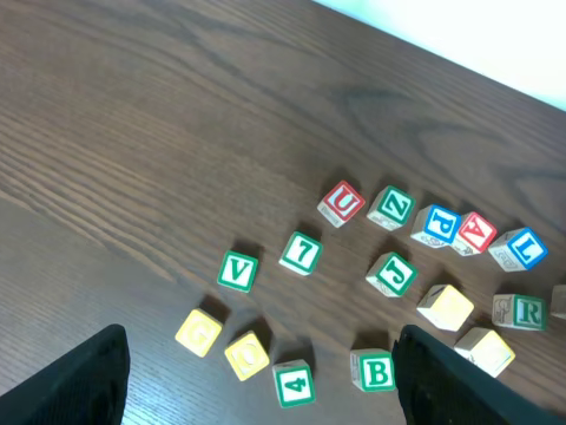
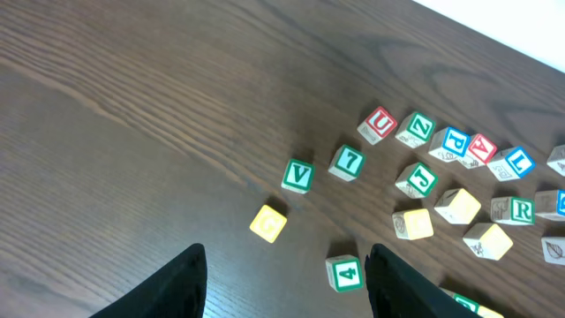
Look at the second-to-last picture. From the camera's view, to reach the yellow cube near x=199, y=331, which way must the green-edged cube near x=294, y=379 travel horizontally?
left
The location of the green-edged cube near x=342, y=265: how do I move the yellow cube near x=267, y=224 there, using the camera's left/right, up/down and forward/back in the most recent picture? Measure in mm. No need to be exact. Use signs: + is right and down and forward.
[78, 43, -2]
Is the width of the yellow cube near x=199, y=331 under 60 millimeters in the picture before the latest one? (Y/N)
Y
